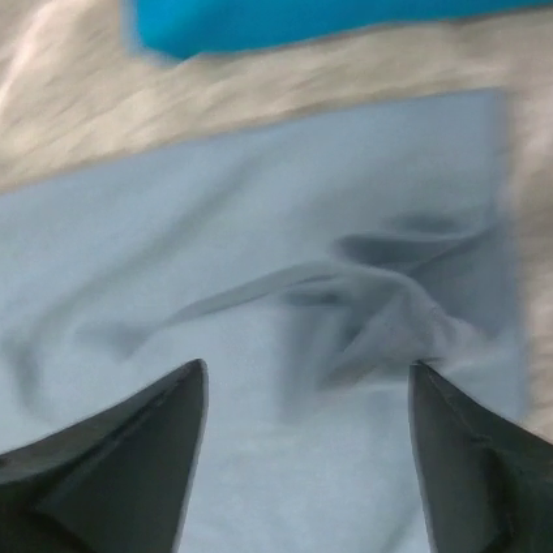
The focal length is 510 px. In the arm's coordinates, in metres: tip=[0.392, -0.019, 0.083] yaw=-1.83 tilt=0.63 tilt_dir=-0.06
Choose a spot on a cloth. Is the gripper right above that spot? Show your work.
Cloth: at (311, 254)
Where the gripper would land: (337, 311)
Offset right in the image ≈ -0.011 m
Offset up in the image ≈ 0.024 m
Image right, in the arm's axes = (cos(yaw), sin(yaw)) = (cos(-1.83), sin(-1.83)) = (-0.256, -0.967)
Image up, in the arm's axes = (-sin(yaw), cos(yaw)) = (0.967, -0.256)
Move = offset right · image right + offset up · image up = -0.011 · (-0.256, -0.967) + 0.024 · (0.967, -0.256) = (0.026, 0.004) m
Goal = tip + move = (0.392, -0.019) + (0.026, 0.004) = (0.418, -0.015) m
Distance to move = √(0.026² + 0.004²) = 0.026 m
Lined up (within 0.02 m)? 0.026 ≥ 0.02, so no
